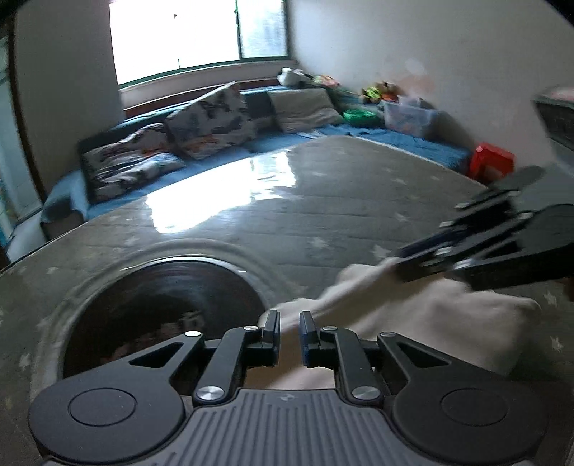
The spot at pixel (x=490, y=120) appears at a camera distance of 1361 millimeters.
The spot at pixel (x=473, y=257) appears at a camera distance of 141 millimeters.
The spot at pixel (x=165, y=135) appears at a camera distance of 1578 millimeters.
The spot at pixel (x=269, y=73) appears at a camera distance of 2479 millimeters.
The spot at pixel (x=79, y=205) appears at a camera distance of 964 millimeters.
The spot at pixel (x=511, y=253) appears at a camera distance of 119 millimeters.
The distance between the lens and the spot at pixel (x=385, y=365) is 83 millimeters.
